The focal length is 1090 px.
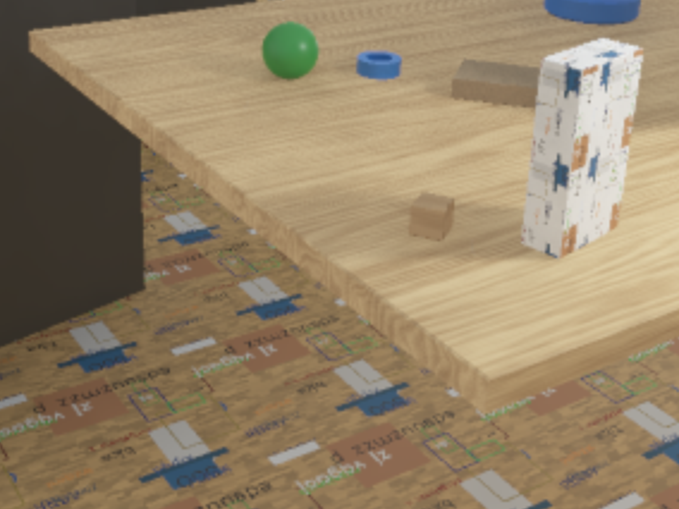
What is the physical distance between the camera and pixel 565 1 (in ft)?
5.014

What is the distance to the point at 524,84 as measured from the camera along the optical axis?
1198mm

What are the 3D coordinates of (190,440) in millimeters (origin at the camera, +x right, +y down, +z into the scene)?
(-268, 331, 2002)

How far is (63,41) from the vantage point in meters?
1.359

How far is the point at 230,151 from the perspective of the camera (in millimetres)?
1058

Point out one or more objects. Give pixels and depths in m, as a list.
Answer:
- ball (290, 51): 1.216 m
- cube (431, 216): 0.895 m
- box (579, 144): 0.842 m

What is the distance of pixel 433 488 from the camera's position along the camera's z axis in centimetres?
191.3

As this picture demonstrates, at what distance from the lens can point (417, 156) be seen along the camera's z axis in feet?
3.495

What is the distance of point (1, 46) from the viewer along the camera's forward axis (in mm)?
1985

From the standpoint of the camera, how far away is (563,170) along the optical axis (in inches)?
33.53

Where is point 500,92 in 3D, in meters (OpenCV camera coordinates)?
(0.180, -0.181, 1.203)
